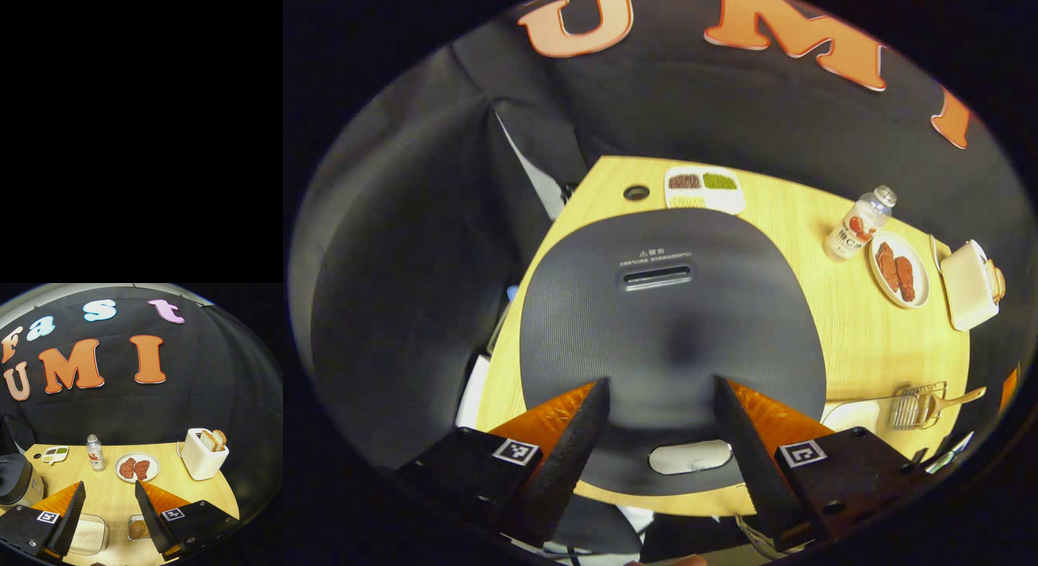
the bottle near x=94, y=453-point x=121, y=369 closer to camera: the bottle near x=94, y=453
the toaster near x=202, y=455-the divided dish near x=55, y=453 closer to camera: the toaster
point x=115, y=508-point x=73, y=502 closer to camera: point x=73, y=502
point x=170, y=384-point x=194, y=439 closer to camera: point x=194, y=439
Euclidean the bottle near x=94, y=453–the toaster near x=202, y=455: 39.8 cm
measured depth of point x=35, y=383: 50.0 cm
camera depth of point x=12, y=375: 42.5 cm
